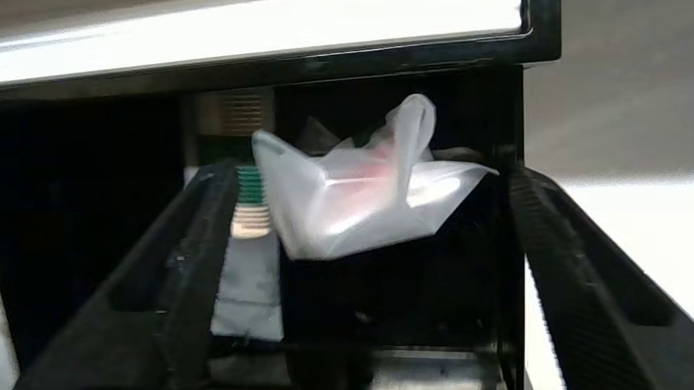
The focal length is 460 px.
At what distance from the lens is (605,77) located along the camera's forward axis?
0.295 metres

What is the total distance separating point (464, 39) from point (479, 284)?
3.95 inches

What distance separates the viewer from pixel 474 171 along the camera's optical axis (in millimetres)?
159

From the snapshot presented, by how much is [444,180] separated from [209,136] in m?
0.096

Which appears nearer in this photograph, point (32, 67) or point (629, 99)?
point (32, 67)

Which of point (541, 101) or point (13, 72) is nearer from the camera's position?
point (13, 72)

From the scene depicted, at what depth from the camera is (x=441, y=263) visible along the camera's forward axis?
0.185 meters

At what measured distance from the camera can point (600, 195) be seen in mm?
305

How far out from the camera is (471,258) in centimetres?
18.3

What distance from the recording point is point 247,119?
0.183 meters

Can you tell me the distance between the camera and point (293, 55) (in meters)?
0.130

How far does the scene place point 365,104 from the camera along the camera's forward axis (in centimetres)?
17.8

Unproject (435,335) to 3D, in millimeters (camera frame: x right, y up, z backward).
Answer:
(36, -58, -191)

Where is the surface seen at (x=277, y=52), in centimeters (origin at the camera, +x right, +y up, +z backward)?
(-2.0, 4.1, -13.2)

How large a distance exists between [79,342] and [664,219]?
0.339 m

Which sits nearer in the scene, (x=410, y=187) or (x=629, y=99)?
(x=410, y=187)

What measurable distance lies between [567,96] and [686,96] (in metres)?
0.073

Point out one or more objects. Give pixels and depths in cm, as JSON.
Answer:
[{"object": "green cap", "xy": [252, 197], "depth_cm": 19.4}, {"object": "crumpled white plastic packet", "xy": [351, 202], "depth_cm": 15.4}]
